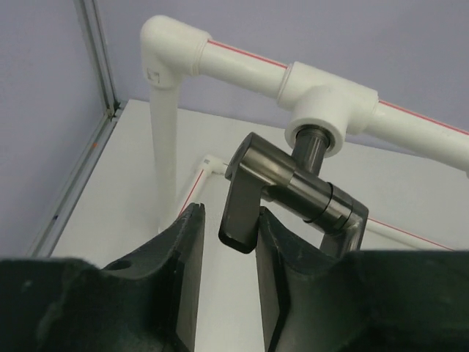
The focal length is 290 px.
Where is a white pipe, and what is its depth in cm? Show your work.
Location: (443, 143)
Opposite edges: (416, 151), (428, 118)
Size in pixels = √((428 − 416)² + (151 − 118)²) = 35 px
Real size ≈ 2.3 cm
Distance = focal length × real size / size in pixels = 290 × 2.3 / 35 = 19.1 cm
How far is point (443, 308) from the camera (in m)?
0.031
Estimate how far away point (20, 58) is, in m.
0.406
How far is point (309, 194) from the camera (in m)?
0.156
